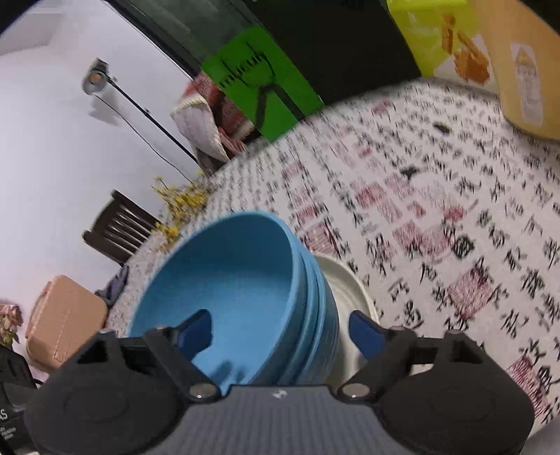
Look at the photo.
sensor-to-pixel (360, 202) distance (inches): 12.3
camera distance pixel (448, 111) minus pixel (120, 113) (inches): -46.5
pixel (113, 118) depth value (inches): 58.9
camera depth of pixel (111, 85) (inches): 51.5
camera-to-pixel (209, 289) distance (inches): 8.0
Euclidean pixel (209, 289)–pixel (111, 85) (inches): 80.7
